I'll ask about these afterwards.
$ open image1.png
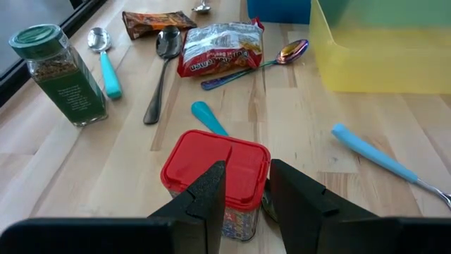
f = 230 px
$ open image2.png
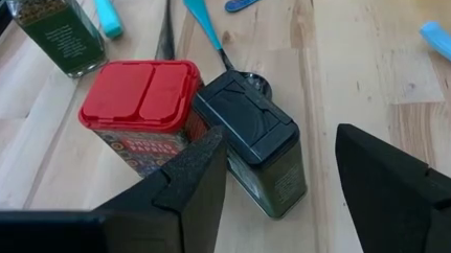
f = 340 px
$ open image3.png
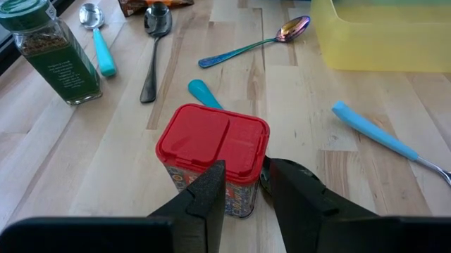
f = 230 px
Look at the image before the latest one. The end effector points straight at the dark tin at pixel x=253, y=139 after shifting 0.4 inches to the left and 1.0 inches down.
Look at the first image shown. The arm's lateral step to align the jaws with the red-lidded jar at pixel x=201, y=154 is 1.1 inches to the left.
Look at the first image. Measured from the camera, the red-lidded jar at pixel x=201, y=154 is 5.9 inches away.
